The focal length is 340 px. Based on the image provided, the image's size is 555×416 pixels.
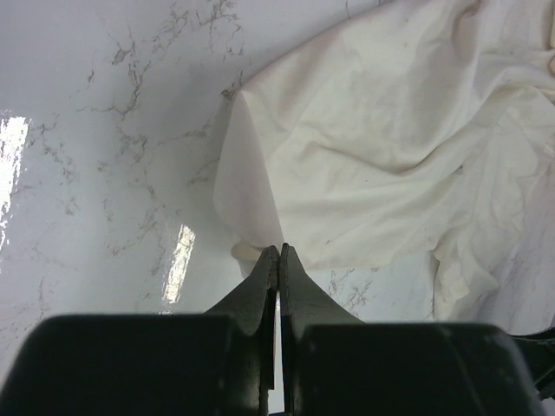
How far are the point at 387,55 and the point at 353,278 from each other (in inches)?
8.87

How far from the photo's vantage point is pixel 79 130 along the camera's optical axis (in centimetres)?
20.6

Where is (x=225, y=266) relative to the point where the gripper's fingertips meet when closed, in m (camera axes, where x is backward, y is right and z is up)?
(-0.129, -0.045, -0.028)

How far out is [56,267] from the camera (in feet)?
0.707

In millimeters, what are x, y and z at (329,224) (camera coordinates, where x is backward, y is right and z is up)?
(-327, 45, -14)

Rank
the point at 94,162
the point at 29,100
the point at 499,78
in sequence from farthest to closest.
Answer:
the point at 499,78 > the point at 94,162 > the point at 29,100

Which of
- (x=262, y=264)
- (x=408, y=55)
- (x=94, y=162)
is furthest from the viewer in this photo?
(x=408, y=55)

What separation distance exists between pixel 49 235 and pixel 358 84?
0.270 metres

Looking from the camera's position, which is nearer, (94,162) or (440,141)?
(94,162)

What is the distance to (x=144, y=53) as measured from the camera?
215mm

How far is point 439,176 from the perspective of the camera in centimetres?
39.8

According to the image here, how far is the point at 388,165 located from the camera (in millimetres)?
353

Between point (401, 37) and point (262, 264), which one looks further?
point (401, 37)

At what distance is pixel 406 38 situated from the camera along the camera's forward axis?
326mm

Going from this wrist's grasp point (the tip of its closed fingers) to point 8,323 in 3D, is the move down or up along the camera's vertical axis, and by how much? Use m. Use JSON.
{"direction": "down", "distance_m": 0.052}

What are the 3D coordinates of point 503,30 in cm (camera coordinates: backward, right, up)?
(-40.6, 26.7, 21.6)

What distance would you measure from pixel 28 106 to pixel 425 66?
343 millimetres

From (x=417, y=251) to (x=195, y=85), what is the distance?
0.316 meters

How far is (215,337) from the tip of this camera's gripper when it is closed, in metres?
0.116

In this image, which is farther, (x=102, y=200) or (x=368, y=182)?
(x=368, y=182)

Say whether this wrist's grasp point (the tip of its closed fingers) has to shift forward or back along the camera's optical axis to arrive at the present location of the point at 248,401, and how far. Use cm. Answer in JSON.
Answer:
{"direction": "back", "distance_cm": 9.2}

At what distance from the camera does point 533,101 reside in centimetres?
47.4

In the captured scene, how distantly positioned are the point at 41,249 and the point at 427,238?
0.388 meters

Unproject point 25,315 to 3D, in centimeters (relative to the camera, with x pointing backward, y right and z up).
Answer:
(-21.2, -16.2, -6.7)

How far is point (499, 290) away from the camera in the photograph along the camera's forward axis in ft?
1.798

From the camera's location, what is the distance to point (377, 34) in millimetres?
308

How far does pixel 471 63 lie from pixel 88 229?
35.6 centimetres
